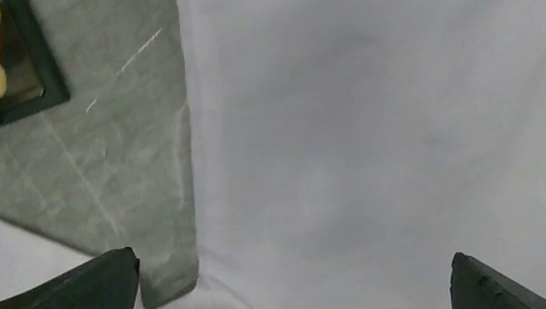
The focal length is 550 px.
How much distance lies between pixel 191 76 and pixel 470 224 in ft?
0.491

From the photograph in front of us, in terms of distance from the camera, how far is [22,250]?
26.5cm

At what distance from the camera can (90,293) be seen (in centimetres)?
12.0

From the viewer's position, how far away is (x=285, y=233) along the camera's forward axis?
10.27 inches

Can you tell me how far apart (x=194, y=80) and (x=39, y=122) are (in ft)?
0.245

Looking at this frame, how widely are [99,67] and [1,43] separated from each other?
0.133ft

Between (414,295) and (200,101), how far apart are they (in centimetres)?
13.9

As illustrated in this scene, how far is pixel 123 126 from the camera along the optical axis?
0.857 feet

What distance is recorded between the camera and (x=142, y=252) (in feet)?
0.881

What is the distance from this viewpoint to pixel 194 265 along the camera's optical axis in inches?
10.60

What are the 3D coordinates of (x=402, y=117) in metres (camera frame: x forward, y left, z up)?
(0.253, -0.060, 0.017)

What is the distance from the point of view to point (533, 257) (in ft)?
0.863

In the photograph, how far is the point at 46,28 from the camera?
25.6 centimetres

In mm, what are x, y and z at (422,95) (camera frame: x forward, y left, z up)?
(252, -70, 27)

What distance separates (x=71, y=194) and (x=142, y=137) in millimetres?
44

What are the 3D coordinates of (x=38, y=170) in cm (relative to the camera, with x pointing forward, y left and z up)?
(26.4, 10.9, -0.8)

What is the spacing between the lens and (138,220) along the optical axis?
10.50 inches

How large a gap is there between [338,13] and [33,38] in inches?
5.29
